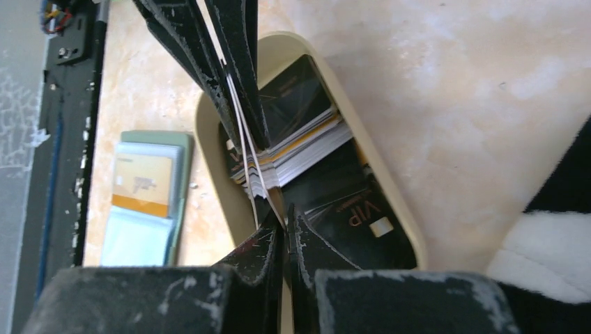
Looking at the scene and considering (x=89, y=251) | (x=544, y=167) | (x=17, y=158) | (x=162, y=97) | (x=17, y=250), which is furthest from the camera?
(x=17, y=158)

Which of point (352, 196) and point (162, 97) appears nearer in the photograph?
point (352, 196)

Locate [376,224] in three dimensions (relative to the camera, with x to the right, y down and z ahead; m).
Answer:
(0.047, 0.032, 0.175)

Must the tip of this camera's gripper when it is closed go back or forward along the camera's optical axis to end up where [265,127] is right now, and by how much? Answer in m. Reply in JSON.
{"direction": "back", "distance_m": 0.034}

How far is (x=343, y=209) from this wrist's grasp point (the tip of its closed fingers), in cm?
4.9

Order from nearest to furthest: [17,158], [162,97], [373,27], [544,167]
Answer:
[544,167]
[373,27]
[162,97]
[17,158]

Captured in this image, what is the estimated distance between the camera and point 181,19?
91mm

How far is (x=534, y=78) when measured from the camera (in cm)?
15.9

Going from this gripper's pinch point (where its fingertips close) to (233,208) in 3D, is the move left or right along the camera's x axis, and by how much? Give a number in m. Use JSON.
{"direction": "left", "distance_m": 0.038}

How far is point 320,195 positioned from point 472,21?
0.137 m

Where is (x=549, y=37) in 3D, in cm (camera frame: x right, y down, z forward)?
(13.4, -7.0, 15.8)

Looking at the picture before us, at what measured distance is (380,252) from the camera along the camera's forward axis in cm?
17.3

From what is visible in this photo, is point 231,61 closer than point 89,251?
Yes

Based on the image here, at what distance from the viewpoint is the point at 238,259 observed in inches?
3.19

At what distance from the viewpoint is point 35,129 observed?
0.410 m

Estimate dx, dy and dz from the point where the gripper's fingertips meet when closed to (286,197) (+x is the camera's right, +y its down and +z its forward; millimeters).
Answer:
(-2, -1, 52)

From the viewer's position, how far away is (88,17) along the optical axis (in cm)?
37.4

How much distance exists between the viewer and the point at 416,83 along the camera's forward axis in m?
0.187

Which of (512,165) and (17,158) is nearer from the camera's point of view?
(512,165)

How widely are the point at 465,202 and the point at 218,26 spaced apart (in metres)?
0.154

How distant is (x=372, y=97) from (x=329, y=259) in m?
0.145

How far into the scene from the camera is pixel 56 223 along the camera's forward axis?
36.9cm

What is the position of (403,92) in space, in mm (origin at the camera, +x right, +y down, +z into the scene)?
(68, -48, 190)

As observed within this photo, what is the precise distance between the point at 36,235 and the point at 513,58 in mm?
517

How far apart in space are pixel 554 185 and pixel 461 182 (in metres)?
0.041

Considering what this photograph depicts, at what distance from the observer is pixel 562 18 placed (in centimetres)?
15.6
